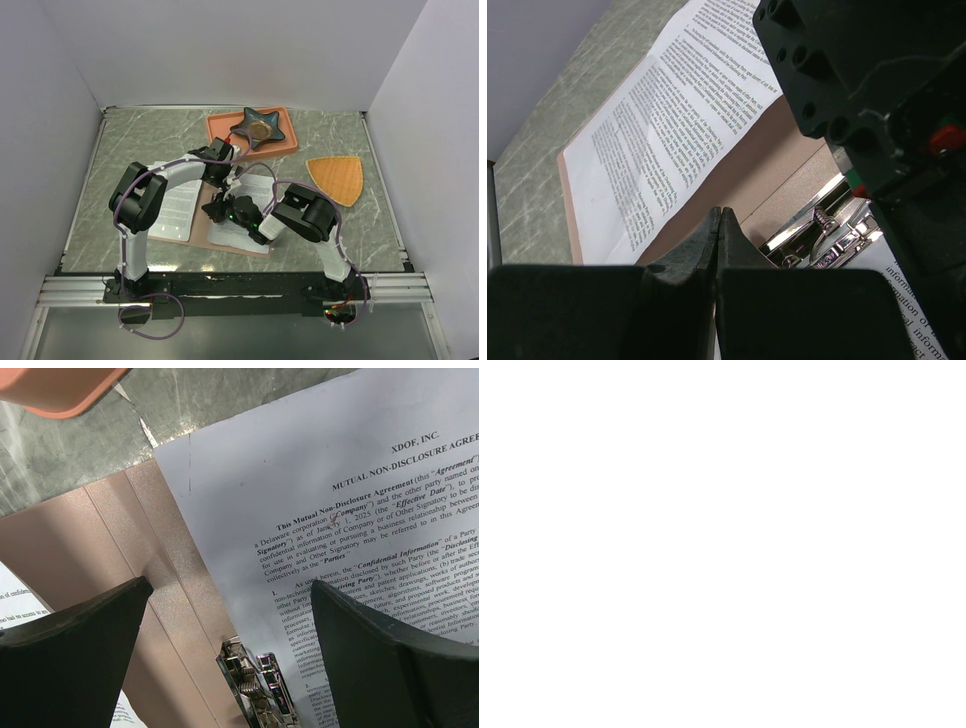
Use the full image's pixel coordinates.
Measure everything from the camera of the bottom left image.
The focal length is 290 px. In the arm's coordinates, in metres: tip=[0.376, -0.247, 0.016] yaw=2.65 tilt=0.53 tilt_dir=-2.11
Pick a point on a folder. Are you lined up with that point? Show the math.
Folder: at (91, 541)
Spot straight below the gripper: (226, 583)
Gap right in the image ≈ -0.066 m
Gap up in the image ≈ 0.023 m
Image right, in the arm's axes = (cos(yaw), sin(yaw)) = (cos(2.65), sin(2.65)) = (-0.882, 0.472)
Image up, in the arm's axes = (-sin(yaw), cos(yaw)) = (-0.472, -0.882)
Move = gap right × image right + gap up × image up = -0.066 × (-0.882, 0.472) + 0.023 × (-0.472, -0.882) = (0.047, -0.051) m
Target = tip + move = (0.376, -0.247) + (0.047, -0.051) = (0.423, -0.298) m
Distance to move = √(0.047² + (-0.051)²) = 0.069 m
Lined up (within 0.02 m)? 0.069 ≥ 0.02, so no
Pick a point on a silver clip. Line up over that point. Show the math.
Silver clip: at (252, 680)
Spot straight below the gripper: (226, 583)
Gap right in the image ≈ 0.015 m
Gap up in the image ≈ -0.064 m
Image right, in the arm's axes = (cos(yaw), sin(yaw)) = (cos(2.65), sin(2.65)) = (-0.882, 0.472)
Image up, in the arm's axes = (-sin(yaw), cos(yaw)) = (-0.472, -0.882)
Move = gap right × image right + gap up × image up = 0.015 × (-0.882, 0.472) + (-0.064) × (-0.472, -0.882) = (0.017, 0.064) m
Target = tip + move = (0.376, -0.247) + (0.017, 0.064) = (0.393, -0.183) m
Distance to move = √(0.017² + 0.064²) = 0.066 m
Lined up before moving (within 0.02 m)? 0.066 ≥ 0.02, so no
